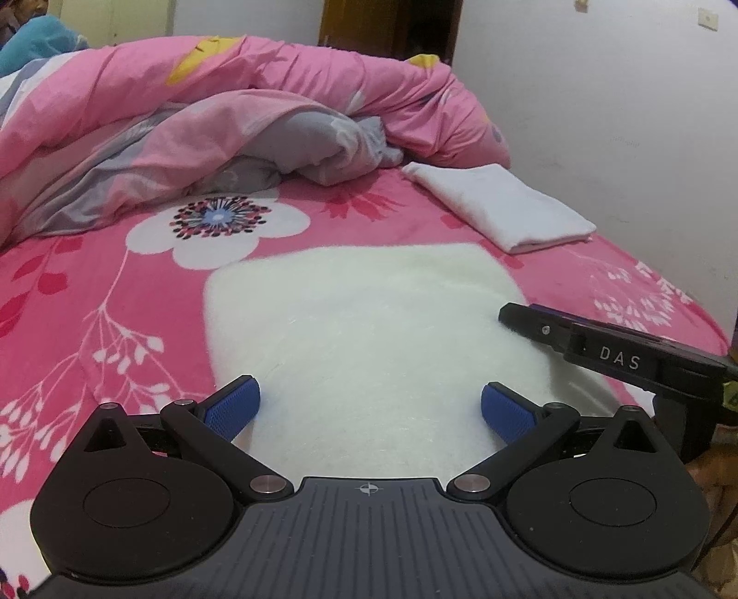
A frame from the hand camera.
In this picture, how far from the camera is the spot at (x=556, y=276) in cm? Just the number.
41.4
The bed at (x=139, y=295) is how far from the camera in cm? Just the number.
28.1
